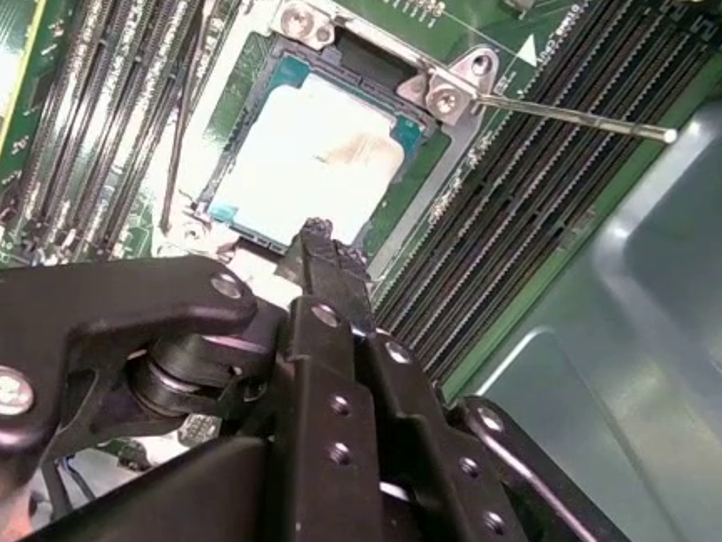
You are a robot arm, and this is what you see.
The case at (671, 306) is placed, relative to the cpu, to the right in this shot.
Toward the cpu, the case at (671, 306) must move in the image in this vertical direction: up.
